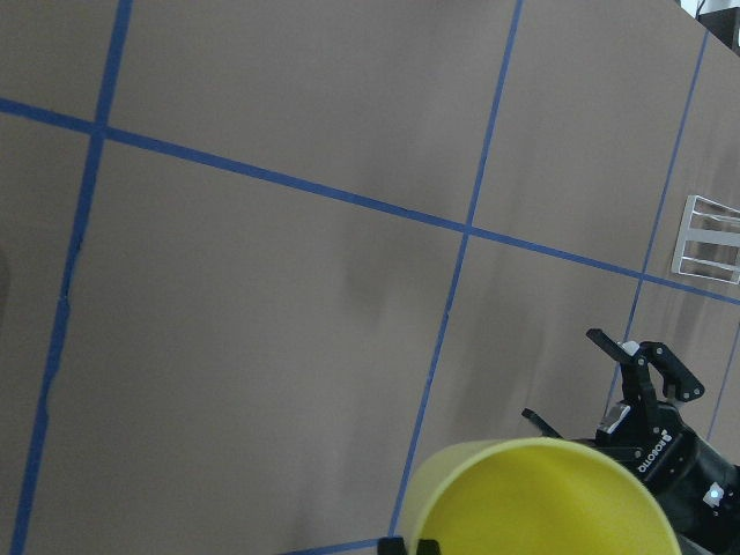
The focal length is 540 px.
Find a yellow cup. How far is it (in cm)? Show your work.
Pixel: (540, 496)
Edges: (407, 496), (651, 496)
Size in pixels = 651 - 407 = 244 px
True size ~ 10.9 cm
Depth = focal length * true size / size in pixels = 540 * 10.9 / 244 = 24.1 cm
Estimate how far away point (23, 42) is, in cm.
38.0
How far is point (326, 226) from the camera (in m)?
0.538
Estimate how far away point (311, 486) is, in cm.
58.5
